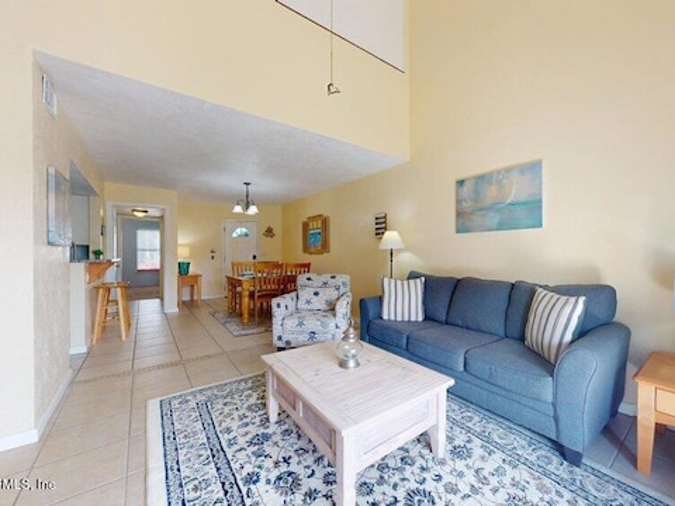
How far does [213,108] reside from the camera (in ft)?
8.92

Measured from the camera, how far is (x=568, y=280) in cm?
230

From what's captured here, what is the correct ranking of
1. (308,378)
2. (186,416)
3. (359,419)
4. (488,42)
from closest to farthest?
(359,419) → (308,378) → (186,416) → (488,42)

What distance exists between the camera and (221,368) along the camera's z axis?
3.05m

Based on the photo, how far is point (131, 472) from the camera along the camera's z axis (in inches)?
67.4

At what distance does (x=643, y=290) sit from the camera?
73.6 inches

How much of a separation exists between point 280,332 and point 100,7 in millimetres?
2866

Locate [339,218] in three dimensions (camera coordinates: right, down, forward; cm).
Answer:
(9, -60, 537)

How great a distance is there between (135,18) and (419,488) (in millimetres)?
3397

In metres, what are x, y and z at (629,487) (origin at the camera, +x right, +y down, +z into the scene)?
(1.41, 1.13, 1.30)

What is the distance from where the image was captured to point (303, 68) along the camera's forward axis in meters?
3.03

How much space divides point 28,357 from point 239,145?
247 cm

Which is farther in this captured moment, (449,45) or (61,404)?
(449,45)

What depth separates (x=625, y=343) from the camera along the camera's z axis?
66.7 inches

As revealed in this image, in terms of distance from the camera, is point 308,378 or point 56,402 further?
point 56,402

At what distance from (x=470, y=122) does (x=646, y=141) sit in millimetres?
1517

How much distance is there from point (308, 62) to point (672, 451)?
4007mm

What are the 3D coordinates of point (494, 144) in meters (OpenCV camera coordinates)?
(1.54, -1.06, 2.81)

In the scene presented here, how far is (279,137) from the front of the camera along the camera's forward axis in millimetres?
3268

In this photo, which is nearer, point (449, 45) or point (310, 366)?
point (310, 366)

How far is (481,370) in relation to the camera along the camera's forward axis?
1930mm

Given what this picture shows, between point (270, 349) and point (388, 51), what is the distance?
12.4ft

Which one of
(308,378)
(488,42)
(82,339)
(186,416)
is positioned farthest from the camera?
(82,339)
